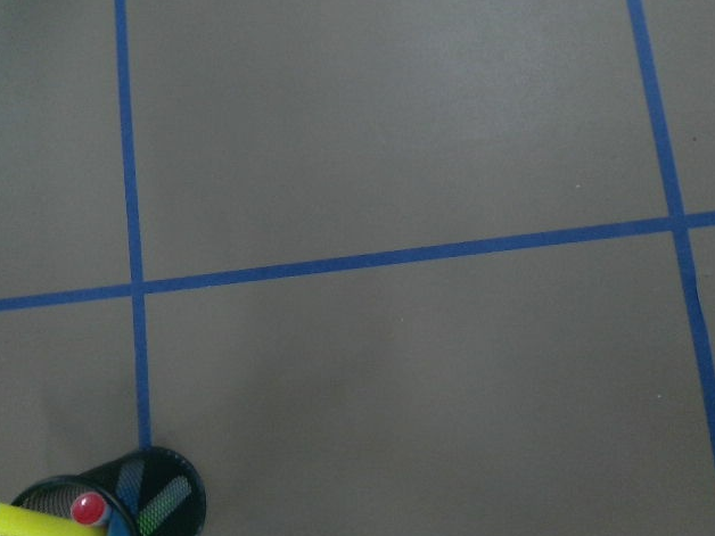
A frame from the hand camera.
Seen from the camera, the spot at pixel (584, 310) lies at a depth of 14.1 inches.
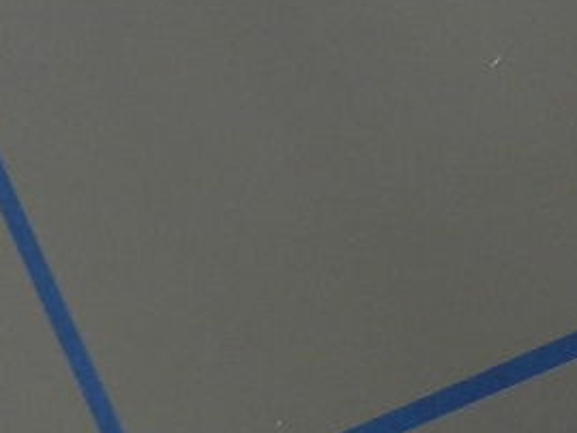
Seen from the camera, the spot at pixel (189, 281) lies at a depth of 17.3 inches.
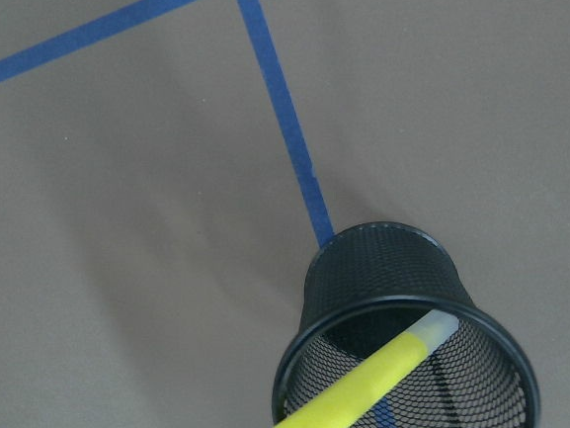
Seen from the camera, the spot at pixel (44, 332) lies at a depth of 11.2 inches.
